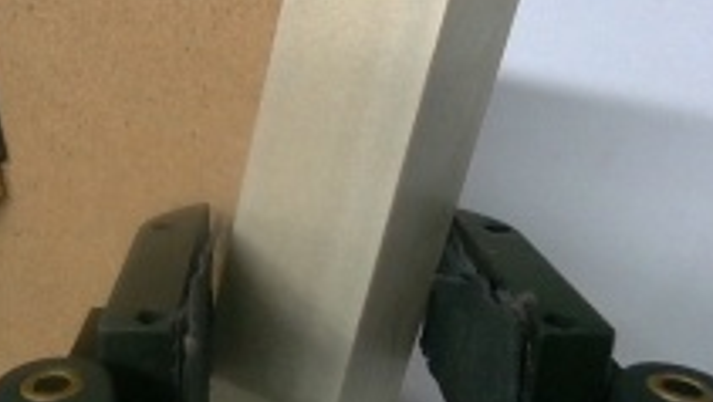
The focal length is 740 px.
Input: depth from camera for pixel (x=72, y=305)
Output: 5.6 inches
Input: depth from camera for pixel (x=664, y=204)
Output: 7.8 inches
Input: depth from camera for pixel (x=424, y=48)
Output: 3.2 inches
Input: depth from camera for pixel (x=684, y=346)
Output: 6.9 inches
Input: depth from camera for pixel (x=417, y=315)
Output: 3.9 inches
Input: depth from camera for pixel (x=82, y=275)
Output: 5.6 inches
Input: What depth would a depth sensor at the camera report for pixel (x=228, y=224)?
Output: 4.4 inches
